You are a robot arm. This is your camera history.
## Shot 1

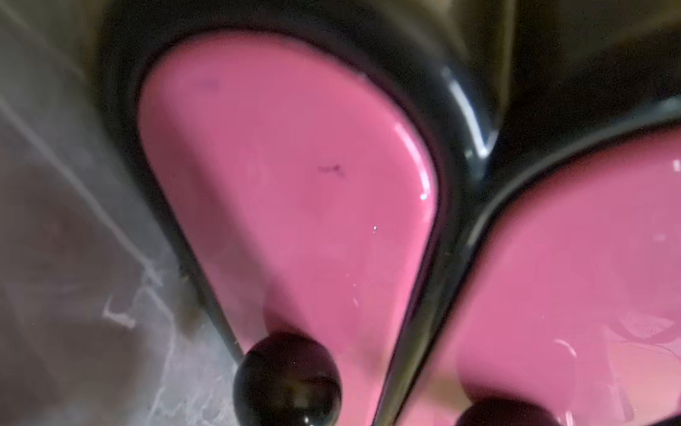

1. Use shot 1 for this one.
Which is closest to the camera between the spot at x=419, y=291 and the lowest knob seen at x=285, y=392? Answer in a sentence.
The spot at x=419, y=291 is closest.
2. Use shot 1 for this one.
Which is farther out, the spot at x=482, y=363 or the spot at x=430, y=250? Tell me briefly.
The spot at x=482, y=363, I'd say.
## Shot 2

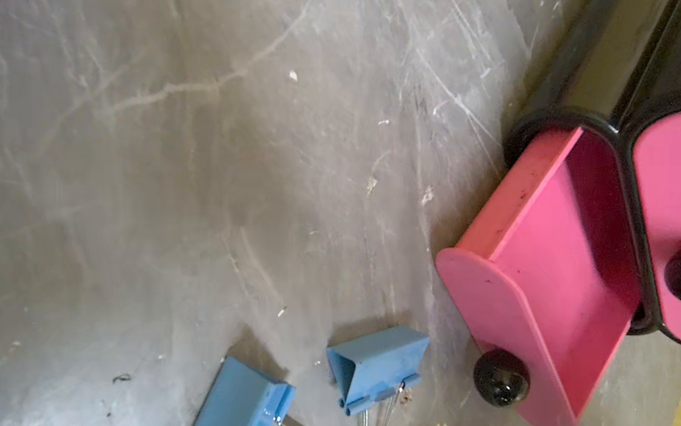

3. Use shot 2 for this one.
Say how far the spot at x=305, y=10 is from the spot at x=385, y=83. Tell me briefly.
Best guess: 5.2 centimetres.
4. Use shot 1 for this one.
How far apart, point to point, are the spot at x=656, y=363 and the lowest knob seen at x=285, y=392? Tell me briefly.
Straight line: 7.6 centimetres.
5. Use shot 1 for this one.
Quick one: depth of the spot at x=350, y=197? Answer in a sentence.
The depth is 6.3 centimetres.
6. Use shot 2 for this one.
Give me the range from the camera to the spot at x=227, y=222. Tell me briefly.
15.1 centimetres.
